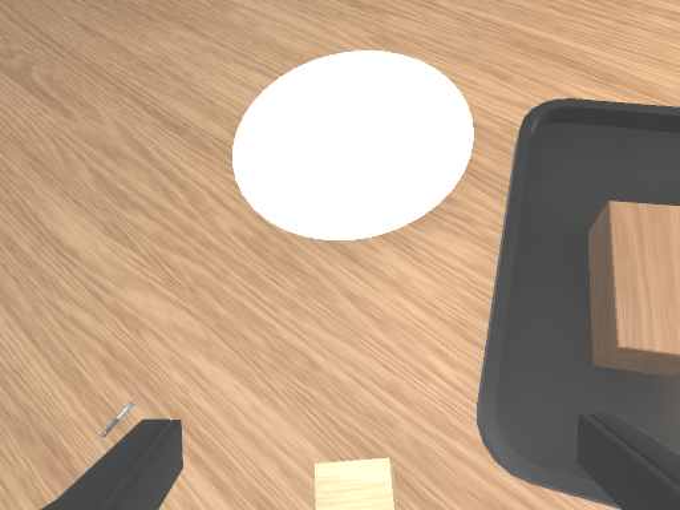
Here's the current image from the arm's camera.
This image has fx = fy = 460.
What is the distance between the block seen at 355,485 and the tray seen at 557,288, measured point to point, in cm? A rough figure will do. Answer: 16 cm.
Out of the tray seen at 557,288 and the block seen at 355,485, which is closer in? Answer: The block.
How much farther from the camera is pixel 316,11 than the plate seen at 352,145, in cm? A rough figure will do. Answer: 8 cm.
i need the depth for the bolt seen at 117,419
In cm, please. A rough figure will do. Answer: 27 cm.
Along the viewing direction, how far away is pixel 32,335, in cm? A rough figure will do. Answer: 31 cm.
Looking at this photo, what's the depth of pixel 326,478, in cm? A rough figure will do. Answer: 21 cm.
